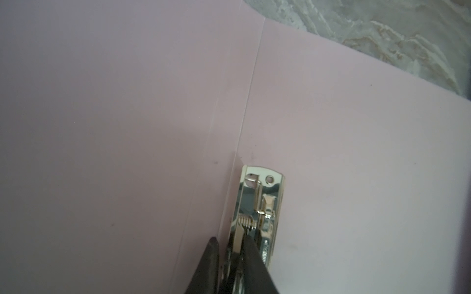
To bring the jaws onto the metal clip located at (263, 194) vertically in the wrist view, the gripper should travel 1.9 centimetres up.
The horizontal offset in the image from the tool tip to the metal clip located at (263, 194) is 2.1 centimetres right.
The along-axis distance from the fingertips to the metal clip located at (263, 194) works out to 2.0 centimetres.
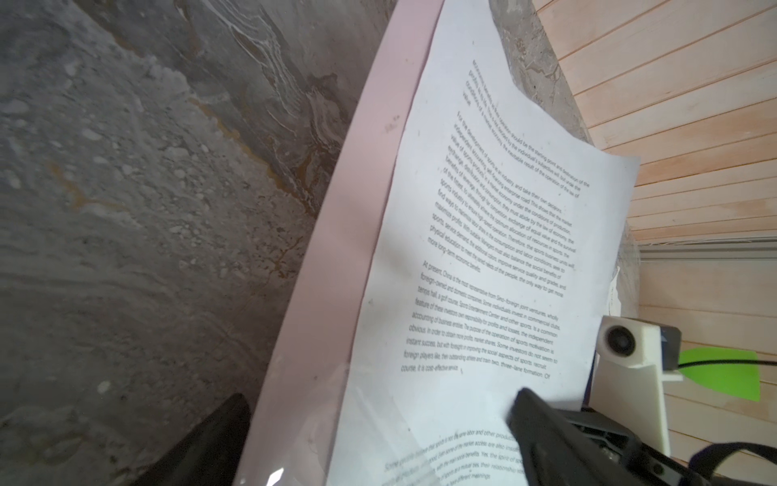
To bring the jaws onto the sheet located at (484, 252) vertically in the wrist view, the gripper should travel 1.3 centimetres up.
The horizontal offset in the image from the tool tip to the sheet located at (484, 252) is 6.4 centimetres right.
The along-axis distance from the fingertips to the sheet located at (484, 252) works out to 8.4 centimetres.
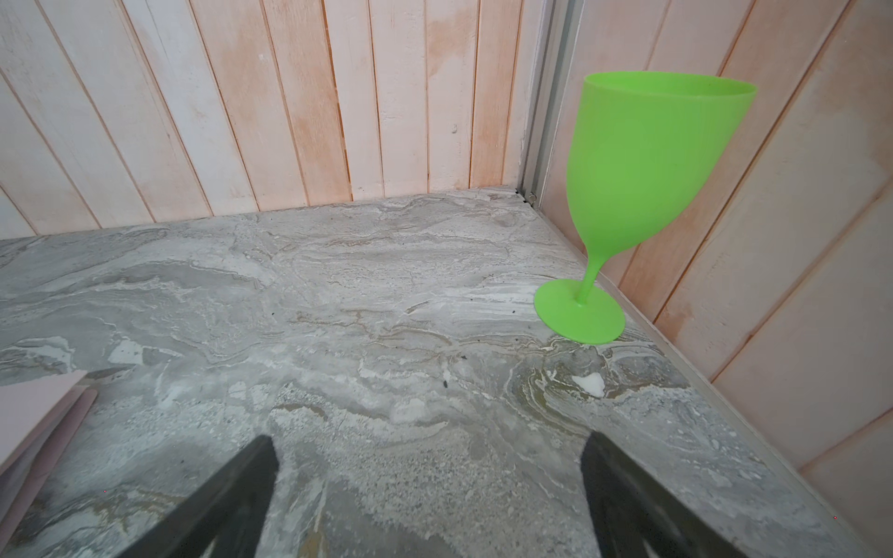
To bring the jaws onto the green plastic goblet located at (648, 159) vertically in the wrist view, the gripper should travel 6.1 centimetres up.
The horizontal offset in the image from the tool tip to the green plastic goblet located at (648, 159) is 13.5 centimetres right.
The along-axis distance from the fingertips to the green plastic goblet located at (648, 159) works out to 13.1 centimetres.
